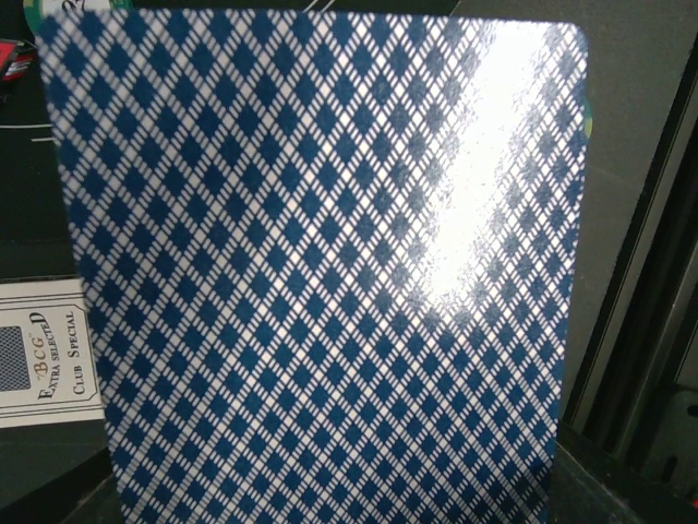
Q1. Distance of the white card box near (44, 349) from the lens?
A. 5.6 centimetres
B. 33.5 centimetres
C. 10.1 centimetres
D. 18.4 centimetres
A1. D.

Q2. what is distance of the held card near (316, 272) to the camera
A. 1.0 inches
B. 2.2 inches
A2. B.

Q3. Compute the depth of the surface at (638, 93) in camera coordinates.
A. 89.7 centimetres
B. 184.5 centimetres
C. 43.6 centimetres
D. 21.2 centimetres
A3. D.

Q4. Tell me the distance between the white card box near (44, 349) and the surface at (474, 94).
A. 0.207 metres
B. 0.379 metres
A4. A.

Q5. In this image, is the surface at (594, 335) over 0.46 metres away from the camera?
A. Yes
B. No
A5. B.

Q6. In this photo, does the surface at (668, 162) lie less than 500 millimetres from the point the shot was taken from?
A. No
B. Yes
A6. B.

